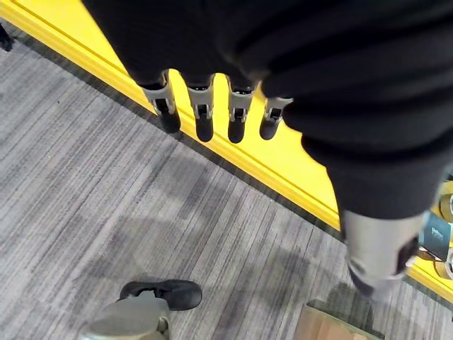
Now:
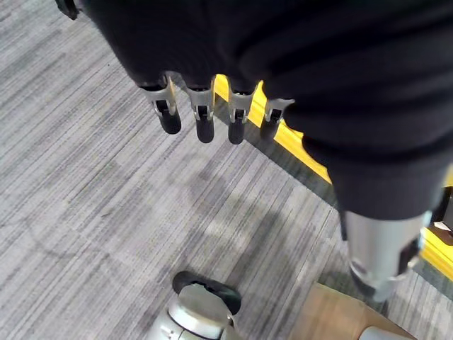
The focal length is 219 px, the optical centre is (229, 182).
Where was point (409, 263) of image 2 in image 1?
on the gripper
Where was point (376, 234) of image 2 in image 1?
on the gripper
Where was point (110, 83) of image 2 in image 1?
[63, 124]
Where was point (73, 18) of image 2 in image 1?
[8, 49]
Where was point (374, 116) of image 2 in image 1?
on the gripper
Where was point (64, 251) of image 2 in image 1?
[36, 327]
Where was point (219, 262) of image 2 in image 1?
[209, 304]
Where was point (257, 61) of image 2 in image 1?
on the gripper
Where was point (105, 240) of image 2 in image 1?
[81, 306]
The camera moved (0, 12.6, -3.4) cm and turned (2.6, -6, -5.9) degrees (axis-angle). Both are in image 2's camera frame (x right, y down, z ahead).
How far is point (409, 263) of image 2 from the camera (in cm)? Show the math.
Same point in image 1: it moves with the camera, so can't triangulate
Estimated depth ~ 7.9 cm
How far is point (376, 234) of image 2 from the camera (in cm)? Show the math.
Same point in image 1: it moves with the camera, so can't triangulate
Estimated depth ~ 7.3 cm
